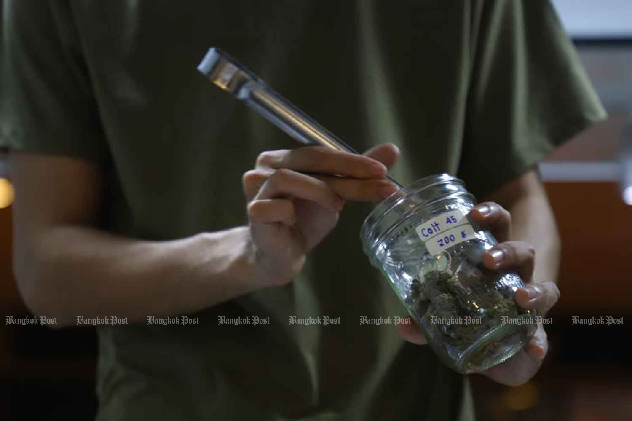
gripper aperture needed for the glass jar located at (447, 274)?
a) 0.035 m
b) 0.070 m
b) 0.070 m
Give me the longest visible dimension of the glass jar located at (447, 274).
a) 0.057 m
b) 0.026 m
c) 0.125 m
d) 0.272 m
c) 0.125 m
Can you measure the metal tongs located at (267, 102) to the glass jar located at (447, 274)?
a) 0.155 m
b) 0.279 m
a) 0.155 m
